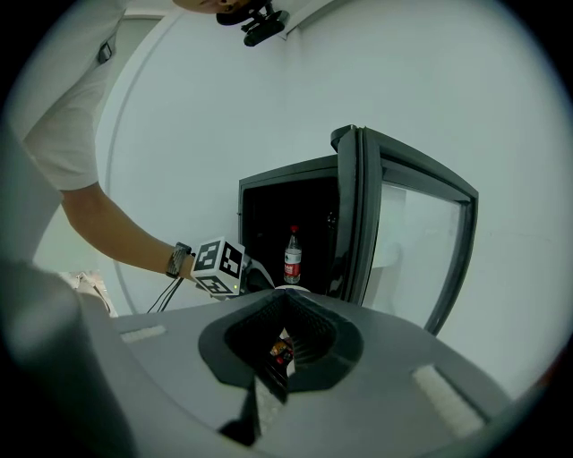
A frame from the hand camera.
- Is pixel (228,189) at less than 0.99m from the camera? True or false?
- True
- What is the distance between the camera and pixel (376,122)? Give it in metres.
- 0.42m
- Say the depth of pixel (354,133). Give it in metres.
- 0.11m
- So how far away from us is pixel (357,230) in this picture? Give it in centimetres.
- 13cm
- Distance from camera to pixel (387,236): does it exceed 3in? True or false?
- True
